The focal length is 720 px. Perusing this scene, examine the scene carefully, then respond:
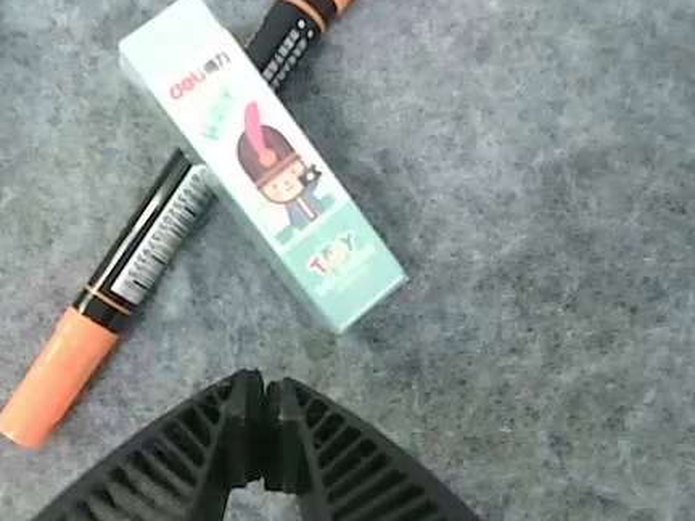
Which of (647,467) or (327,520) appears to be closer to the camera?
(327,520)

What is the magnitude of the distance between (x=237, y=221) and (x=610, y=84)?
0.082 meters

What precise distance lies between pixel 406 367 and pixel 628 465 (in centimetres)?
4.6

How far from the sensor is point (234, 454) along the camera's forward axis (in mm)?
116

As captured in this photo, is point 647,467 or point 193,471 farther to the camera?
point 647,467

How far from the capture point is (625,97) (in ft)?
0.499

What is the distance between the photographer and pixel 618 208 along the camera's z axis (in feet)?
0.484

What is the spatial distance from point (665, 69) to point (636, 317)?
52 millimetres

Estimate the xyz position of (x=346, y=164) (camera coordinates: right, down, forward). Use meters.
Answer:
(0.000, -0.019, 0.147)

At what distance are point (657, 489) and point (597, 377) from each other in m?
0.023

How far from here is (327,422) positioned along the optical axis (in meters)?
0.116

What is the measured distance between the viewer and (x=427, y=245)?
14.5cm

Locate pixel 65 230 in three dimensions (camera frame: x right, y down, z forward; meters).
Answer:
(-0.056, -0.006, 0.142)

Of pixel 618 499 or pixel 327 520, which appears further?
pixel 618 499

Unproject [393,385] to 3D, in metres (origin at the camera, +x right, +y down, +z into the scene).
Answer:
(0.009, 0.024, 0.139)

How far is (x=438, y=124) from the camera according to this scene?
14.9 cm

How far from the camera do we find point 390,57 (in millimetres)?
152

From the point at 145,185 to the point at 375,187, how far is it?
0.152ft

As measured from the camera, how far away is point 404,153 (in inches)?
5.82

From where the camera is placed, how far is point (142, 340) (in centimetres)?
13.9

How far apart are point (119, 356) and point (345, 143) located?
6.1cm
